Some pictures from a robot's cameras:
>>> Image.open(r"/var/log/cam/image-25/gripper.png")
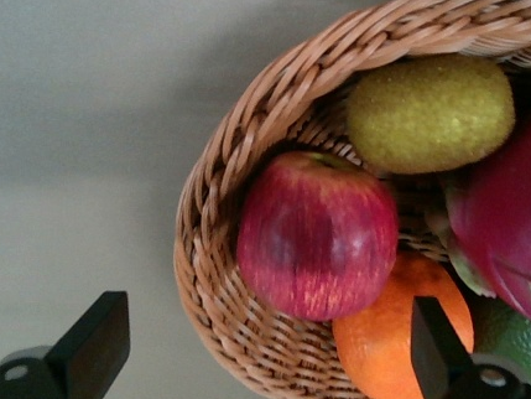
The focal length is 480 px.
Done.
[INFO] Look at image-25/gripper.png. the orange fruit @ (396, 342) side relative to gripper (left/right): right
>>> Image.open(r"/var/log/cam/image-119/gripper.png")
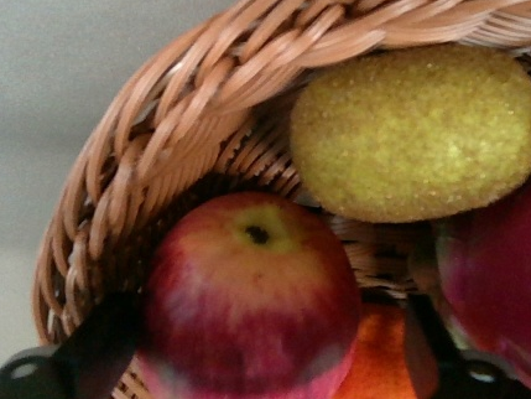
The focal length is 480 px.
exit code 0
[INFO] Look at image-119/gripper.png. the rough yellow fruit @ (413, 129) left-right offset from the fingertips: 3.7 centimeters to the right
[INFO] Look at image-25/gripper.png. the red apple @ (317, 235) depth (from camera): 18.4 centimeters
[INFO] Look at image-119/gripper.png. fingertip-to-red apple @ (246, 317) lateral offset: 0.3 centimeters to the left
